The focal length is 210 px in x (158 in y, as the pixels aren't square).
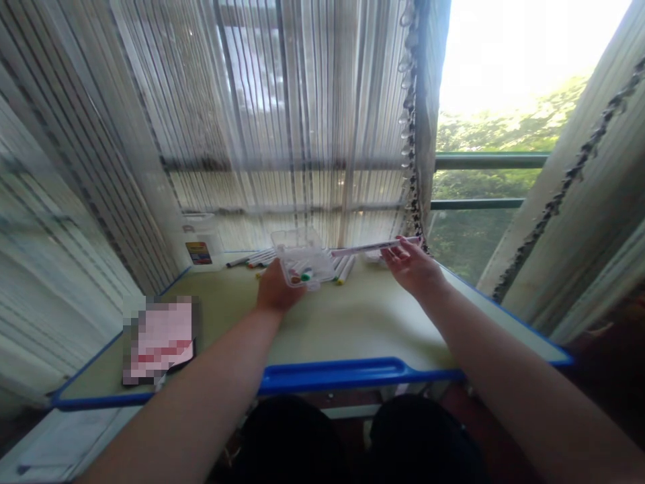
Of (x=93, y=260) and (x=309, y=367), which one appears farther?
(x=93, y=260)

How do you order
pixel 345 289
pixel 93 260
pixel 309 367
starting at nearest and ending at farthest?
pixel 309 367
pixel 345 289
pixel 93 260

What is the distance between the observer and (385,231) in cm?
61.7

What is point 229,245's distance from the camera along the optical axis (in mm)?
591

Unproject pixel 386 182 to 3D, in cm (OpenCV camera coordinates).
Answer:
(15.8, -19.7, 53.1)

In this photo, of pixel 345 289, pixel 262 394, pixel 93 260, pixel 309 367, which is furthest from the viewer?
pixel 93 260

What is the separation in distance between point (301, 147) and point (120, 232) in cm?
39.7

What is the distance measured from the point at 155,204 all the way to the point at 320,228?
0.369 meters

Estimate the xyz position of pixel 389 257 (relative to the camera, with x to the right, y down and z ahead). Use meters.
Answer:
(0.118, 0.036, 0.372)

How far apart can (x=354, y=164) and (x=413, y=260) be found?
12.50 inches

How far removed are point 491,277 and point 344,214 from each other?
0.523 meters

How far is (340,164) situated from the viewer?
18.93 inches

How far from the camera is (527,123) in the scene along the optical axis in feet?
14.949

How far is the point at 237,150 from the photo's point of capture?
1.330 ft

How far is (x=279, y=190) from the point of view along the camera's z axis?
48.4 centimetres

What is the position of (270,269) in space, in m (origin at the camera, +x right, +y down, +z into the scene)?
(-0.088, 0.061, 0.352)

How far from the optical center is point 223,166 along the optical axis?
1.475ft

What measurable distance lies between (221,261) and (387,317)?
405mm

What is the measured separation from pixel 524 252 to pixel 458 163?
1.132 feet

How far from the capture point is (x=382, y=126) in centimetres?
44.7

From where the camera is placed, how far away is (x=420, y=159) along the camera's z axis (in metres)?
0.431

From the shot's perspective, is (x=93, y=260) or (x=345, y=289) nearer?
(x=345, y=289)
